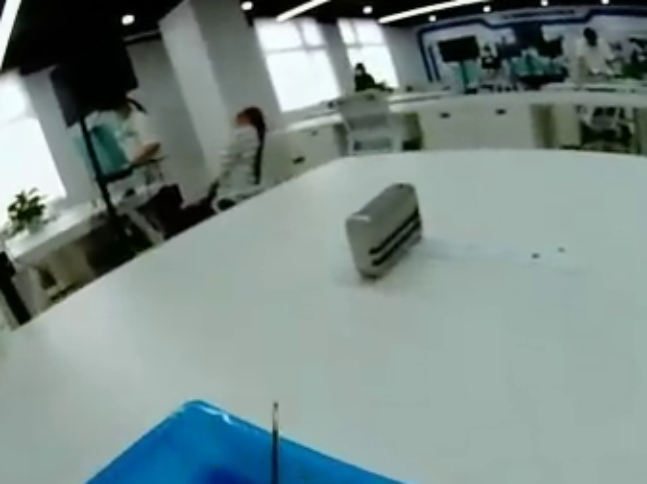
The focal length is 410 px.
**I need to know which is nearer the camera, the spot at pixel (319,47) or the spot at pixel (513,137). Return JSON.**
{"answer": "spot at pixel (513,137)"}

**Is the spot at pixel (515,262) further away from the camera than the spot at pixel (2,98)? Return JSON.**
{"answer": false}

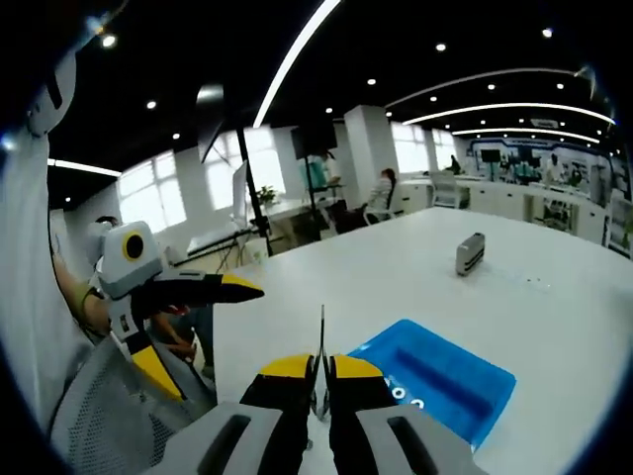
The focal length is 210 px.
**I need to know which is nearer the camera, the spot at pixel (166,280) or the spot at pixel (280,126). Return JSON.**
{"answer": "spot at pixel (166,280)"}

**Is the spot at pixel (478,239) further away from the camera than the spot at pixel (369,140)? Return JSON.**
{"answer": false}

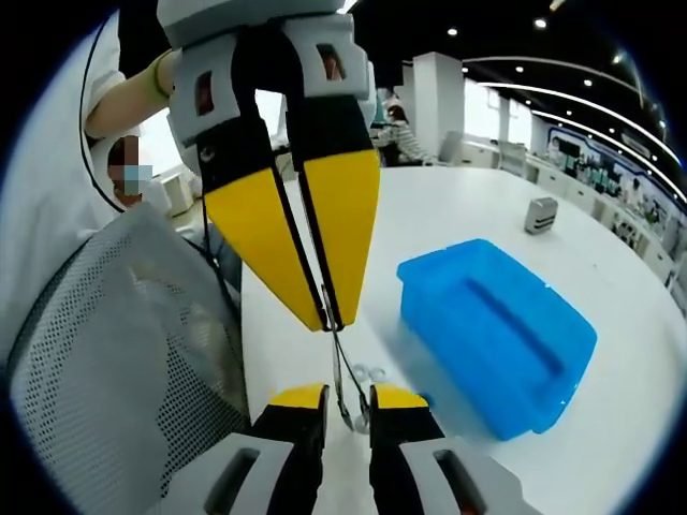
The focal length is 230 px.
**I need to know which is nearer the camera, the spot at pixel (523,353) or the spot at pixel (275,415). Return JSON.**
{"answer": "spot at pixel (275,415)"}

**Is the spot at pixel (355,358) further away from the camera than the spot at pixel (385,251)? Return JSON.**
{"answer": false}

